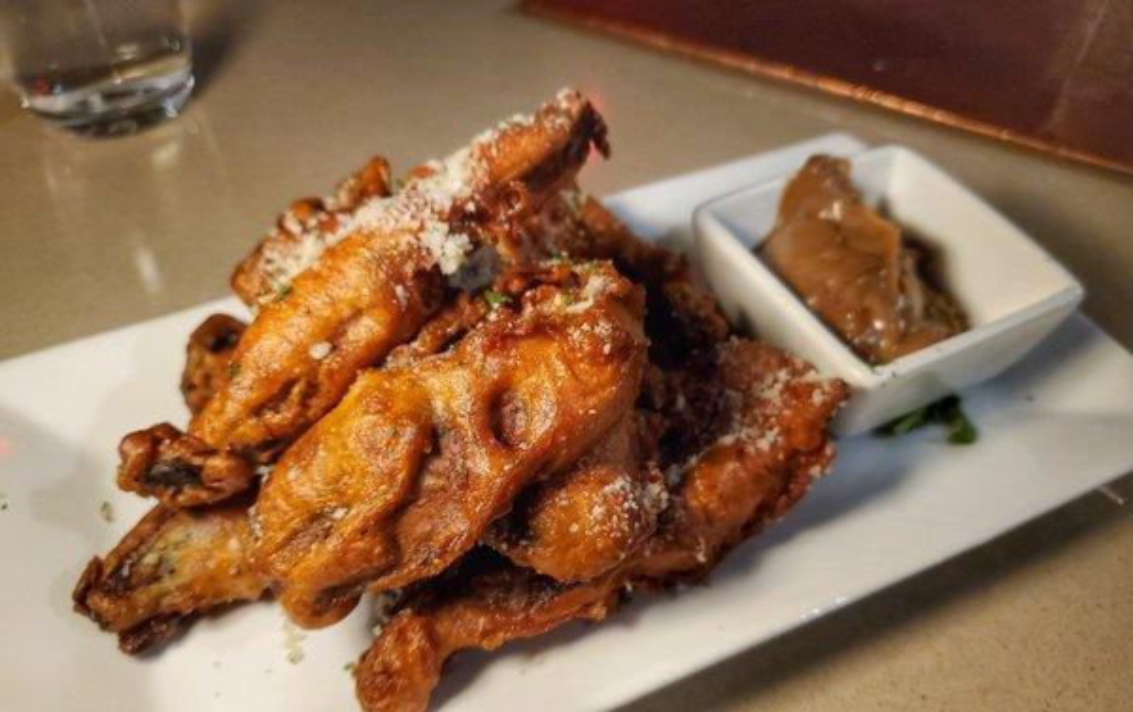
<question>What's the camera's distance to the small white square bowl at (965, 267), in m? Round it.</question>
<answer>I'd estimate 0.34m.</answer>
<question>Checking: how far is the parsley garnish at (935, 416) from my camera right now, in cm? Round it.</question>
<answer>I'd estimate 32cm.</answer>
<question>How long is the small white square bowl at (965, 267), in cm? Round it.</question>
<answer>Somewhere around 9cm.</answer>
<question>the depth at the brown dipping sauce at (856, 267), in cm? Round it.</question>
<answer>Around 33cm.</answer>
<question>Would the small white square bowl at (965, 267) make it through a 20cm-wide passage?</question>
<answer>yep</answer>
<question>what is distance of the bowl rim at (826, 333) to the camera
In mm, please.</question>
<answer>309mm.</answer>
